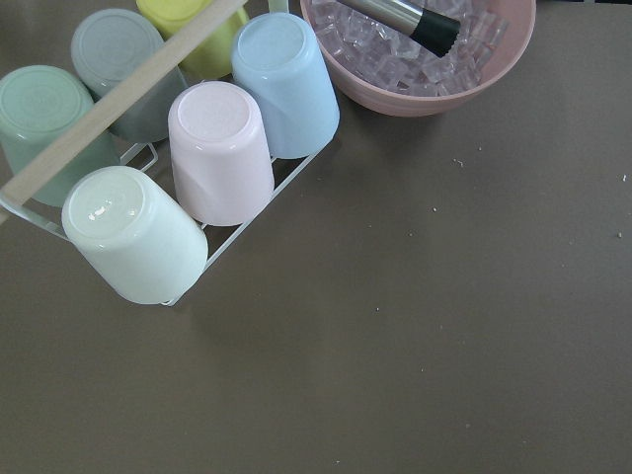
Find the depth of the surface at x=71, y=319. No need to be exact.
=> 0.41 metres
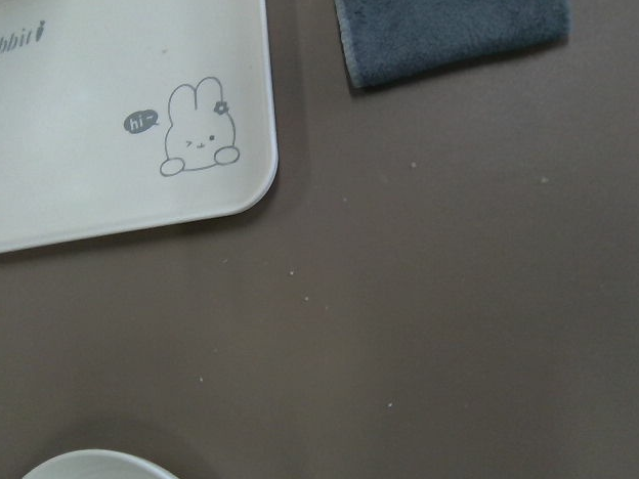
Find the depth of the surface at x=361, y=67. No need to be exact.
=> 0.28 metres
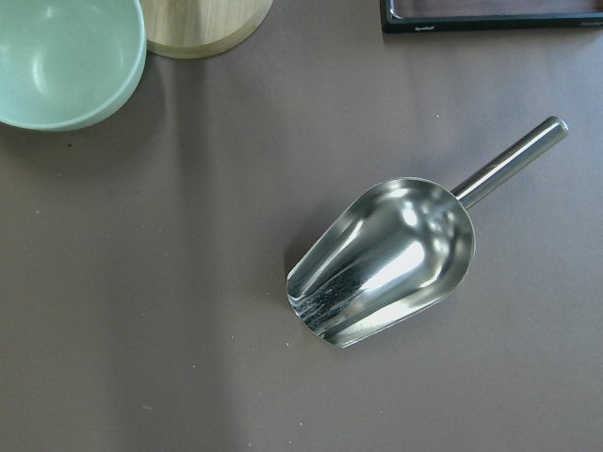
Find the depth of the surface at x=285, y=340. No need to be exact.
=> 0.35 metres
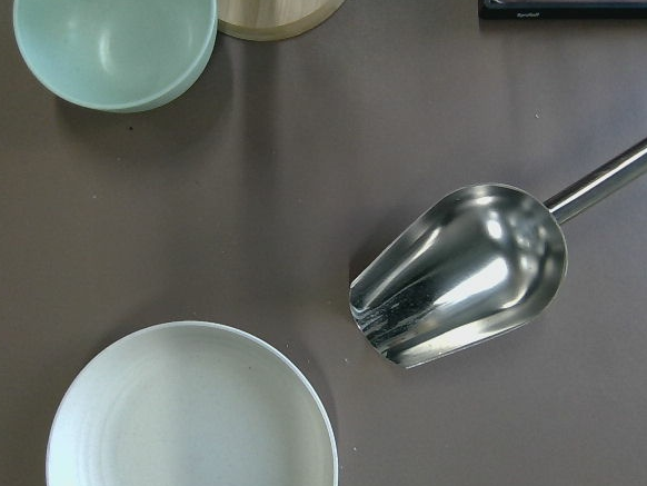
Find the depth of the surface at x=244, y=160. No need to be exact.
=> 0.38 metres
